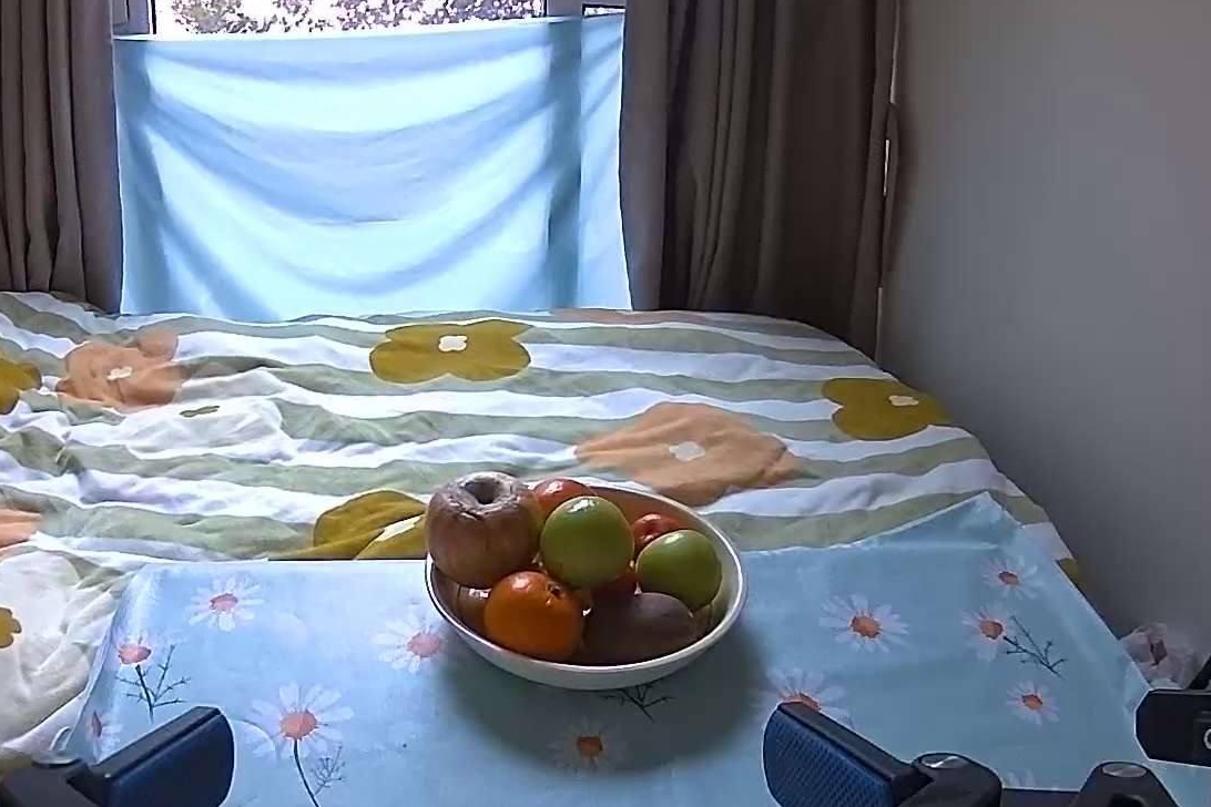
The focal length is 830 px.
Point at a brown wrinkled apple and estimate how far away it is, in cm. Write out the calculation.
Position in the image: (484, 523)
Edges: (474, 588), (489, 472)
Apparent span = √((489 − 474)² + (588 − 472)²) = 117 px
True span ≈ 7.3 cm
Depth = focal length × true span ÷ apparent span = 830 × 7.3 ÷ 117 = 51.8 cm
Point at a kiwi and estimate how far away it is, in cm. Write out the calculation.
Position in the image: (641, 623)
Edges: (583, 641), (691, 614)
Apparent span = √((691 − 583)² + (641 − 614)²) = 111 px
True span ≈ 6.3 cm
Depth = focal length × true span ÷ apparent span = 830 × 6.3 ÷ 111 = 47.1 cm
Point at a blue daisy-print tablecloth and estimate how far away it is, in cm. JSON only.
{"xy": [400, 734], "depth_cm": 44.1}
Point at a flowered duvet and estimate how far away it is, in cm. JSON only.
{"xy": [245, 435], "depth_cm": 113.4}
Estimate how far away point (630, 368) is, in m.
1.293
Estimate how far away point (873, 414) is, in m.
1.164
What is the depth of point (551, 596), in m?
0.457
